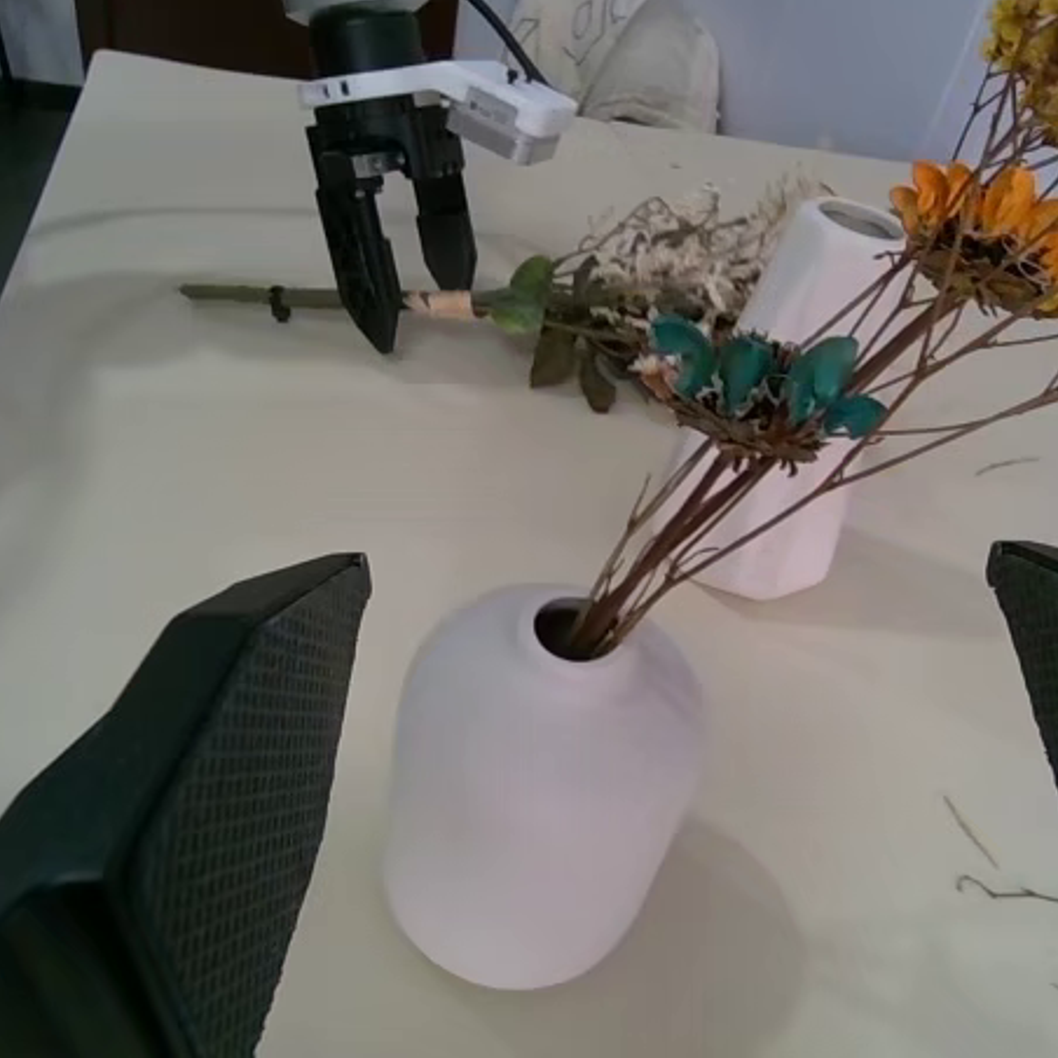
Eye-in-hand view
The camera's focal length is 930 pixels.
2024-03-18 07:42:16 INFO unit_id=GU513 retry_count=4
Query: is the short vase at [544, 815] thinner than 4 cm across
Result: No
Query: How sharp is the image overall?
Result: It is somewhat soft and slightly grainy, though the main objects are still clear.
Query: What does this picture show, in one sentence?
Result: It shows a tabletop with two white vases, dried flowers and robotic grippers.
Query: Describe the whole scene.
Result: A rounded white vase holding dried stems with teal and orange petals stands on a pale table, with a taller white vase behind it. Another bunch of dried flowers lies on the table near a black robotic gripper with a white attachment. Dark gripper fingers frame the view on the left and right.
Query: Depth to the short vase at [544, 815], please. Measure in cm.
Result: 19.7 cm
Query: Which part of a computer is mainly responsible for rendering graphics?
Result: The graphics processing unit (GPU)
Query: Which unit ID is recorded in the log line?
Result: GU513
